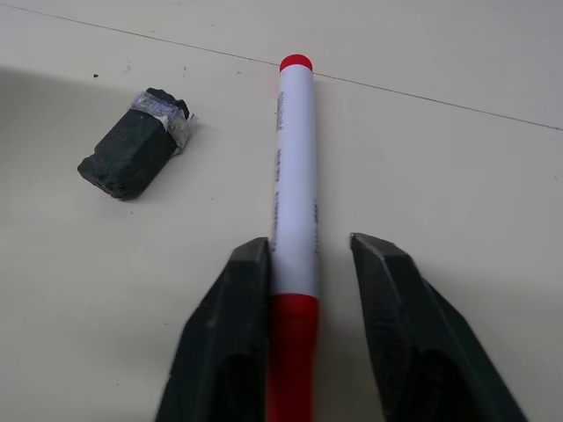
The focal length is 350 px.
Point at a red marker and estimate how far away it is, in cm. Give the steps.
Location: (295, 176)
Endpoints: (271, 237), (317, 239)
Size in the image = sqrt((317 - 271)**2 + (239 - 237)**2) = 46 px
True size ~ 1.4 cm
Distance from the camera = focal length * true size / size in the image = 350 * 1.4 / 46 = 10.7 cm
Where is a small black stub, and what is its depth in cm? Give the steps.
Location: (133, 154)
Endpoints: (103, 191), (180, 99)
Size in the image = sqrt((180 - 103)**2 + (191 - 99)**2) = 120 px
True size ~ 4.3 cm
Distance from the camera = focal length * true size / size in the image = 350 * 4.3 / 120 = 12.5 cm
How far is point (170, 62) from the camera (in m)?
0.166
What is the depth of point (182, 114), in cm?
12.8
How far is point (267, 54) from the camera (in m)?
0.172
